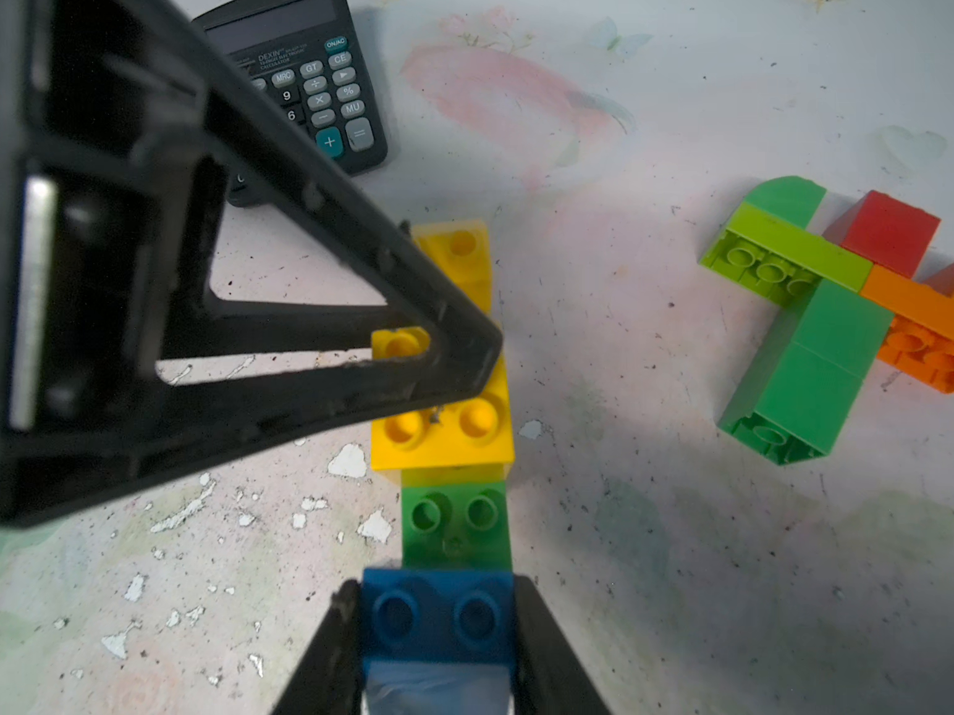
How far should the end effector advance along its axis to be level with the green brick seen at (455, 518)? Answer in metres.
0.015 m.

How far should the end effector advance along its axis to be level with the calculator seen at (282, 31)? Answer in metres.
0.325 m.

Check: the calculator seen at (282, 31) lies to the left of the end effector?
Yes.

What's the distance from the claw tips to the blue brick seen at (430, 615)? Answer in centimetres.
1.5 cm.

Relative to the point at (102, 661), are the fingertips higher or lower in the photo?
Higher.

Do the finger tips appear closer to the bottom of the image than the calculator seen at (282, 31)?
Yes.

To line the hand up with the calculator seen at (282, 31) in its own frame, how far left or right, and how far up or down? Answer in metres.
0.114 m to the left, 0.154 m up.

